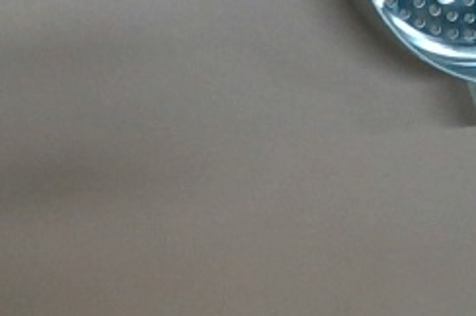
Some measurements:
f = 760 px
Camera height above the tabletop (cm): 60
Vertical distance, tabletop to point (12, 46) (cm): 0
